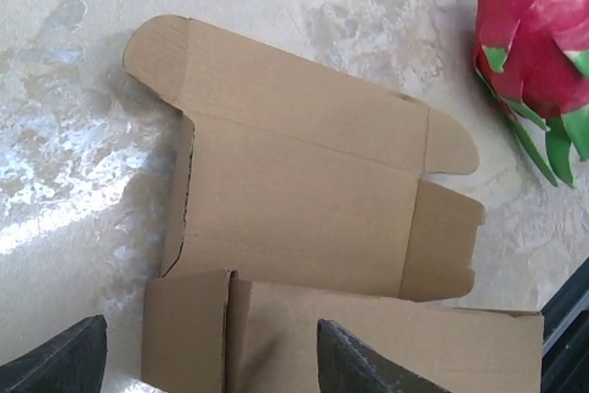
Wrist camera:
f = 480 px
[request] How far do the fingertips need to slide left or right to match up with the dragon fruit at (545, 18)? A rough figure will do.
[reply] right by 23 centimetres
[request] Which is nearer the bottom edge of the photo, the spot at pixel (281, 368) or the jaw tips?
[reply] the spot at pixel (281, 368)
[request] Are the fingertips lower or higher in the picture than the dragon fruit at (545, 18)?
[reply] lower
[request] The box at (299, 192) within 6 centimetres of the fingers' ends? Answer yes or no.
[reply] no
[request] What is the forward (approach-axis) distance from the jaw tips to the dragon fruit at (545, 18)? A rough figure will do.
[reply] 26 centimetres
